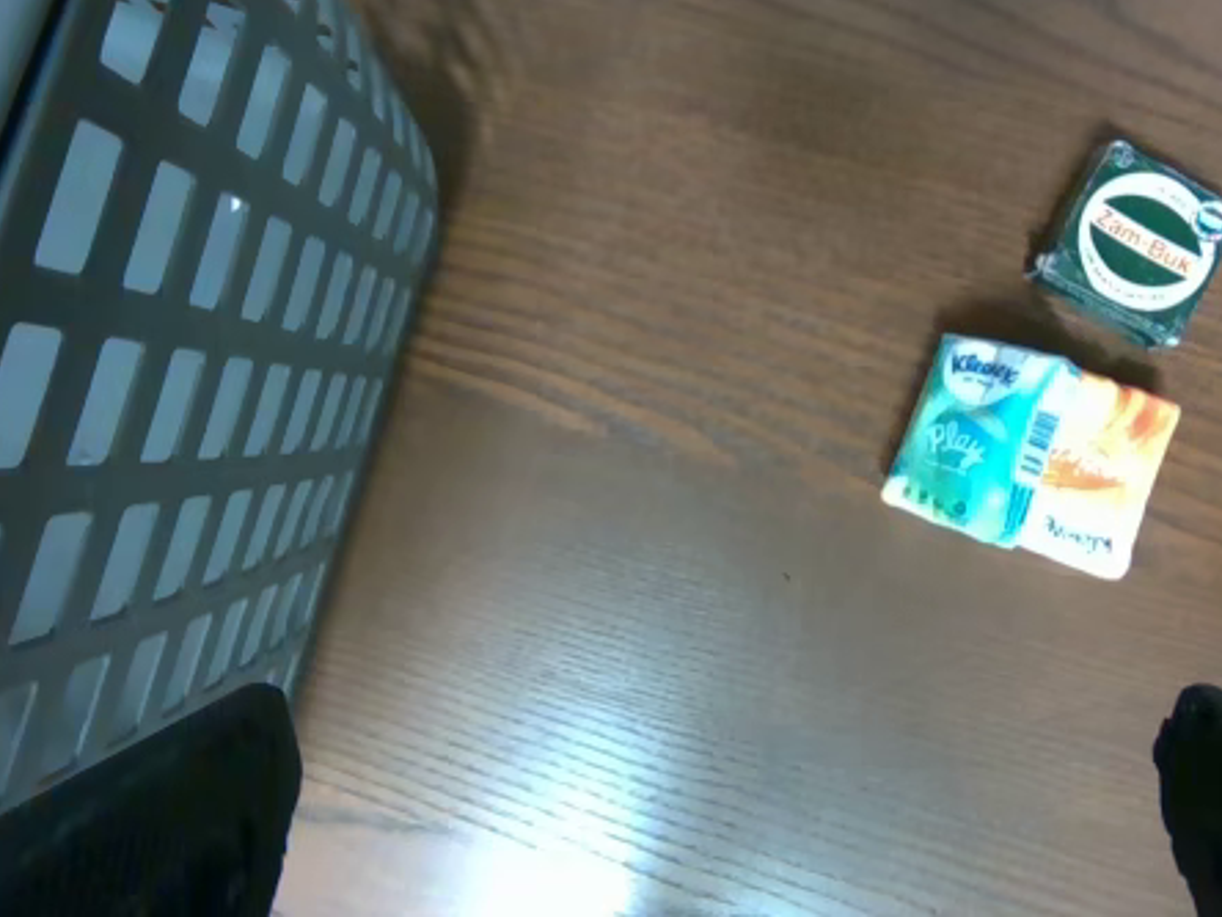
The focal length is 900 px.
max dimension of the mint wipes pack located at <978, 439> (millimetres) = 73
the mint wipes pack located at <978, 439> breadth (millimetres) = 52
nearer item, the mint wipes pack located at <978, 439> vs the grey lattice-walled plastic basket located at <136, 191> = grey lattice-walled plastic basket
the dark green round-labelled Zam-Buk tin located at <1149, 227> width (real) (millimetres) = 64
